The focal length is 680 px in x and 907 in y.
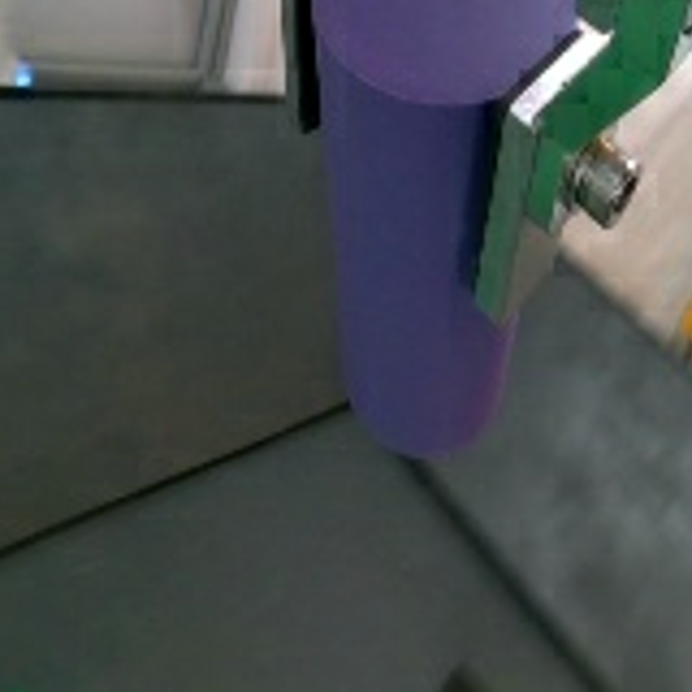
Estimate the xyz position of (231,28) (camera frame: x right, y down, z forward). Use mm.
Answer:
(-176, -368, 1035)

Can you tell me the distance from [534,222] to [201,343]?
424mm

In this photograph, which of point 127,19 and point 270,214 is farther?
point 127,19

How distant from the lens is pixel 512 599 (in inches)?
21.44

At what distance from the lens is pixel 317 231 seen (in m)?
0.60

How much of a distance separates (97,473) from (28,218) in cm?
13.2

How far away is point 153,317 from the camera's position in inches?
19.19

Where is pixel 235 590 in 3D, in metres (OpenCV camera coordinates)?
(-0.074, 0.123, 0.460)

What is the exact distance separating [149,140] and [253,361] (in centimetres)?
14.9

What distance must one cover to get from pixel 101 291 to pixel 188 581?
0.514ft

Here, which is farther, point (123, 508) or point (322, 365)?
point (322, 365)

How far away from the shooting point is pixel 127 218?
477mm

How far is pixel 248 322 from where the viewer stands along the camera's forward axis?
0.54m

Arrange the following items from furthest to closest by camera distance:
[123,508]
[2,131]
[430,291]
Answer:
[123,508]
[2,131]
[430,291]

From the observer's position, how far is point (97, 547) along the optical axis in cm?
44.5

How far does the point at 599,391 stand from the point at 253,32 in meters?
0.68

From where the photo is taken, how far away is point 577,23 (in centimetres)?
11.7

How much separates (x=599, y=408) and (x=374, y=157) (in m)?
0.50

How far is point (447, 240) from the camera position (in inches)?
5.05

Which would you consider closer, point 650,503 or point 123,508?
point 123,508

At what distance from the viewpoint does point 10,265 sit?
1.387 ft

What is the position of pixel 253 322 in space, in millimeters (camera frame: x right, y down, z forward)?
(-74, -15, 547)

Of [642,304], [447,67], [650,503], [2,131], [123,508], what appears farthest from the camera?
[642,304]
